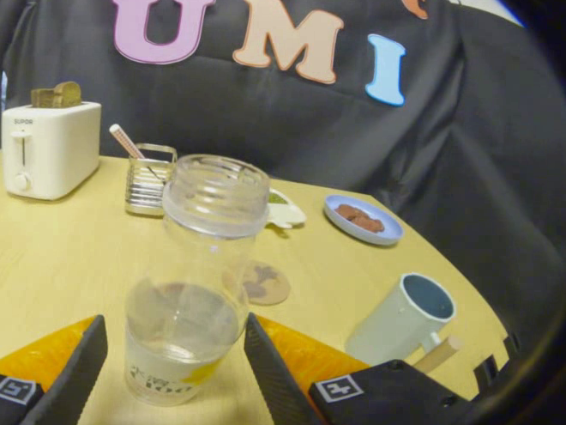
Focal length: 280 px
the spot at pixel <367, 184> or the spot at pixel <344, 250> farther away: the spot at pixel <367, 184>
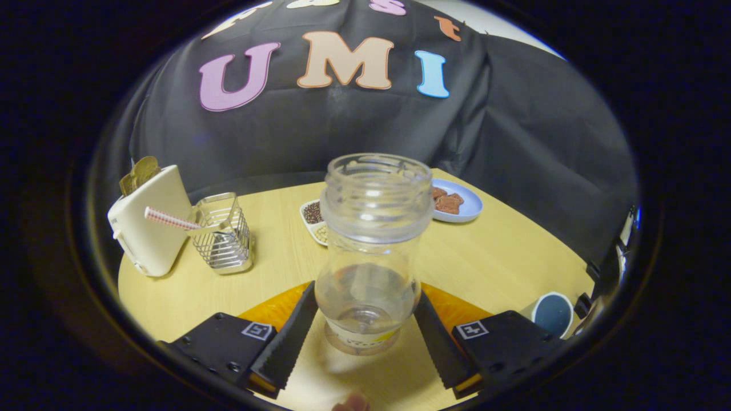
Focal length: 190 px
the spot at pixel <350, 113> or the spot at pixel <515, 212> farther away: the spot at pixel <350, 113>
